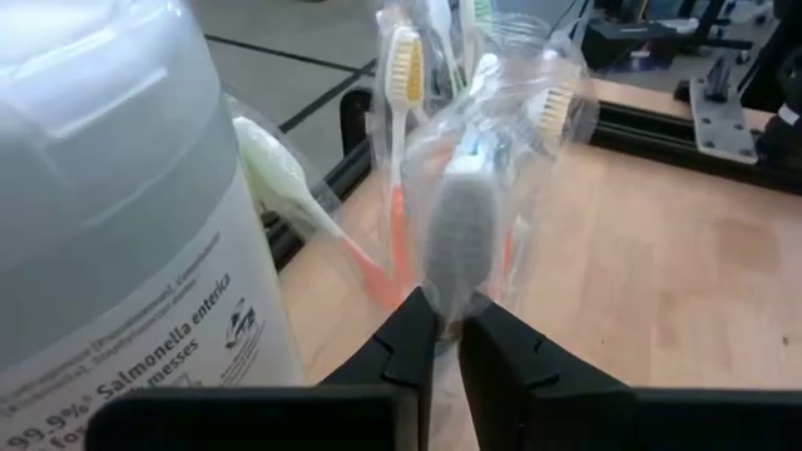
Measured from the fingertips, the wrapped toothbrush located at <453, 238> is 0.03 m away.
